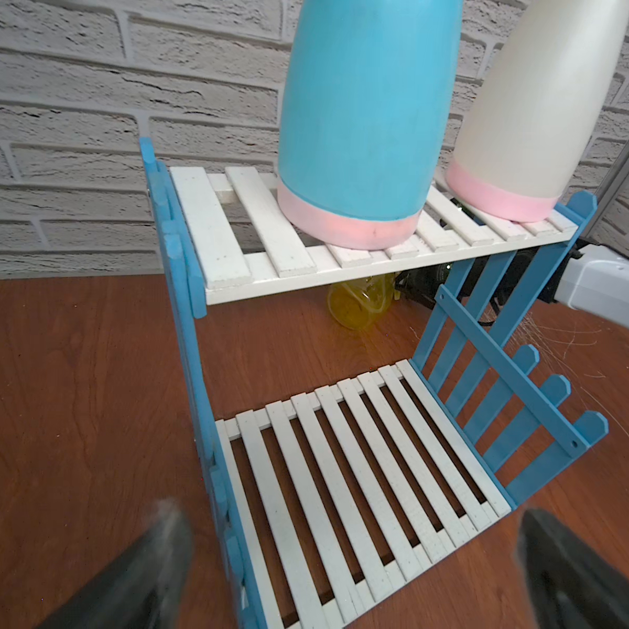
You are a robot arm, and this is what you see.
- In the camera image, with column numbers increasing rightward, does the cream teardrop bottle at (539, 103) have a larger or smaller column number than the gripper?
1) larger
2) smaller
- 1)
- Cutting the print down the middle and keeping only the right piece, would you still have most of the cream teardrop bottle at (539, 103)?
1) no
2) yes
- 2)
- On which side should I place a label so it sits over the shelf rack at (214, 273), left or right?
1) right
2) left
- 2)
